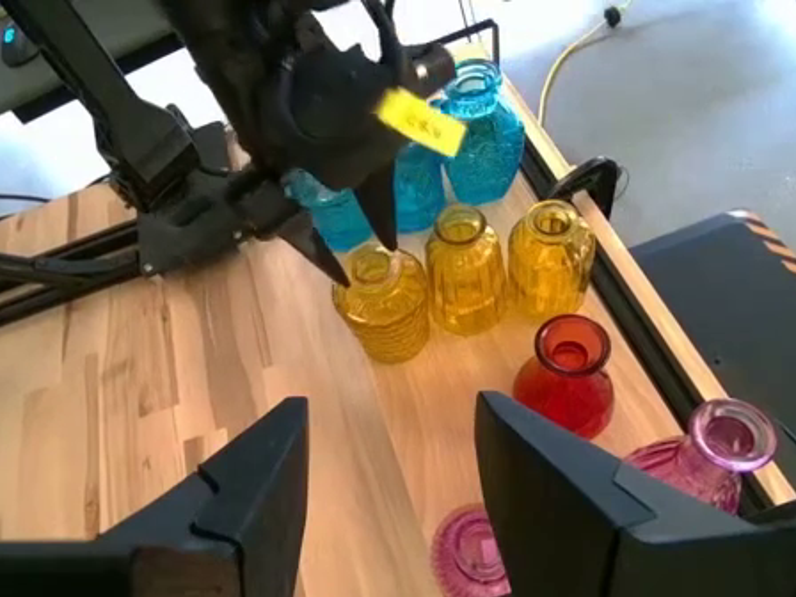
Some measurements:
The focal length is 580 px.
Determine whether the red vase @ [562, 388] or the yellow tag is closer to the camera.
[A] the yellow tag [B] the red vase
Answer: A
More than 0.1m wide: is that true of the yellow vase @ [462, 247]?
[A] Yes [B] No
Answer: B
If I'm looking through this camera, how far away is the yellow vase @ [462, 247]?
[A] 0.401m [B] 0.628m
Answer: A
